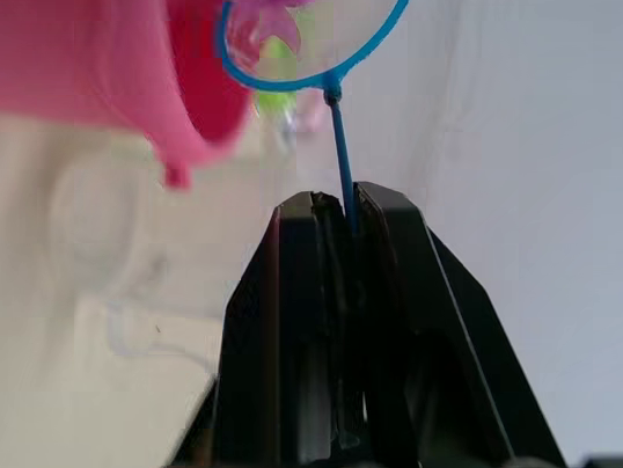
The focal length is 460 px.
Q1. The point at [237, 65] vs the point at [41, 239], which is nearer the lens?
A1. The point at [237, 65].

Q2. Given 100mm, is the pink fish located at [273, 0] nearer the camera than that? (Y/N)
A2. N.

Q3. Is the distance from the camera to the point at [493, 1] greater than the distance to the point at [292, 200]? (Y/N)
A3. Y.

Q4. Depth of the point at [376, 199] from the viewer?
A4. 77mm.

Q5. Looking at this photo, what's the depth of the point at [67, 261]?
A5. 222mm.

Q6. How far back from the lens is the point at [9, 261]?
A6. 195mm.

